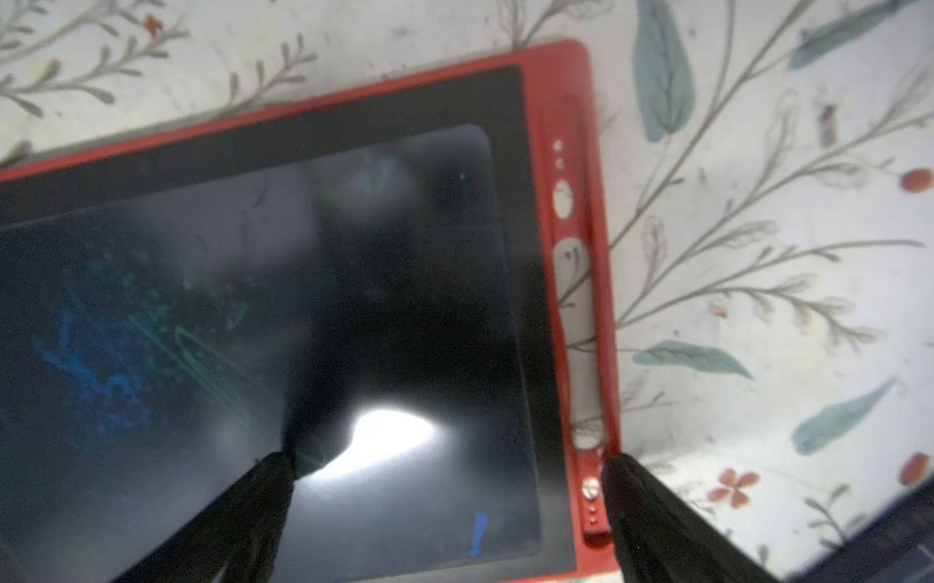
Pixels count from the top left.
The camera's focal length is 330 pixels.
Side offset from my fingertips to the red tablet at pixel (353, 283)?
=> Left by 2.6 cm.
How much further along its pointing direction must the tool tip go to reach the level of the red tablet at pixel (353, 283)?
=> 1.3 cm.
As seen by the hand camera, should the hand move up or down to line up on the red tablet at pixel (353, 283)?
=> Up.
